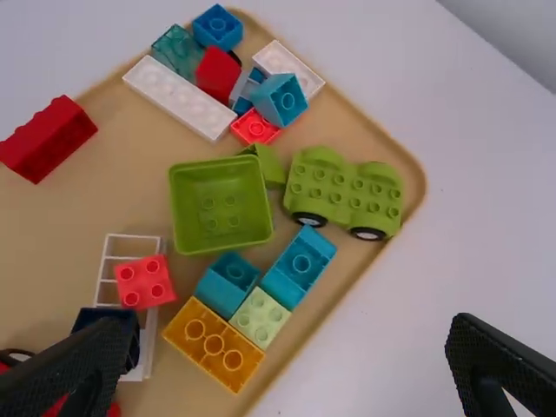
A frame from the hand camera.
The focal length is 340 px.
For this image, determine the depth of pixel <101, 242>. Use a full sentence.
In this image, the depth of pixel <101, 242> is roughly 25.7 centimeters.
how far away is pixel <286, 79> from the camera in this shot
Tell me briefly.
Measured from the camera, pixel <286, 79> is 26.6 centimeters away.
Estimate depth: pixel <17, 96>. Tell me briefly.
Judging by eye, pixel <17, 96> is 28.3 centimeters from the camera.
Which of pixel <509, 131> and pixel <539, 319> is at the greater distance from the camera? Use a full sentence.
Between pixel <509, 131> and pixel <539, 319>, the object deeper in the scene is pixel <509, 131>.
